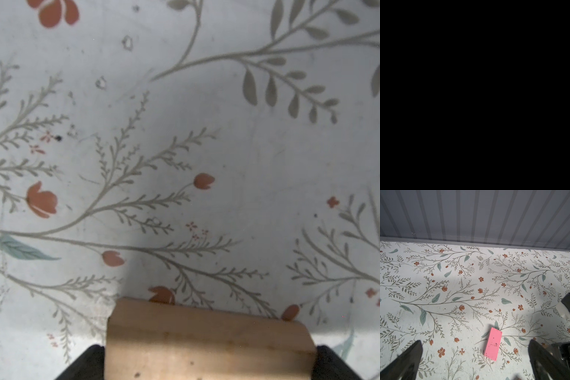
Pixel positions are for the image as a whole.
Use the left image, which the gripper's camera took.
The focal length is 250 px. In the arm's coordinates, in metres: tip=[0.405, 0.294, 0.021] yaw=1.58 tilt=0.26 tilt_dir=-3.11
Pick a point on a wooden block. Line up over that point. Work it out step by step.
Wooden block: at (193, 334)
Spot straight below the gripper: (207, 358)
Offset right in the image ≈ -0.005 m
Offset up in the image ≈ 0.012 m
Image right, in the arm's axes = (cos(yaw), sin(yaw)) = (cos(1.58), sin(1.58)) = (-0.009, 1.000)
Image up, in the arm's axes = (-sin(yaw), cos(yaw)) = (-1.000, -0.009)
Move = offset right × image right + offset up × image up = -0.005 × (-0.009, 1.000) + 0.012 × (-1.000, -0.009) = (-0.012, -0.005) m
Target = tip + move = (0.405, 0.294) + (-0.012, -0.005) = (0.393, 0.289) m
Distance to move = √((-0.012)² + (-0.005)²) = 0.013 m
Lined up before moving (within 0.02 m)? 0.013 < 0.02, so yes
